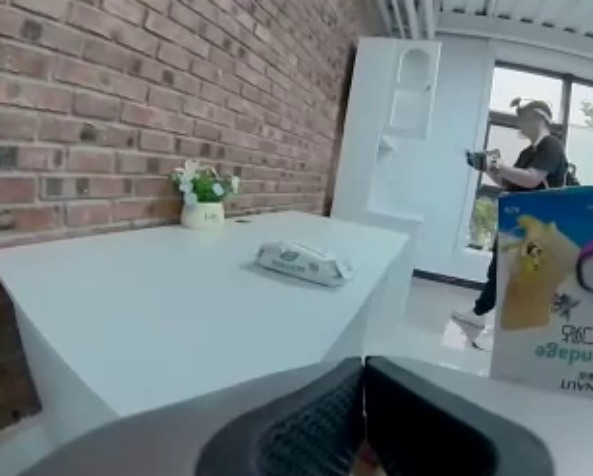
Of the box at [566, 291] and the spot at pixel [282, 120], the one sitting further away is the spot at pixel [282, 120].
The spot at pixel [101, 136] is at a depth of 60 cm.
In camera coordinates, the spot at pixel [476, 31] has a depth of 224 cm.
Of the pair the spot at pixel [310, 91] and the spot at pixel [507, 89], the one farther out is the spot at pixel [507, 89].
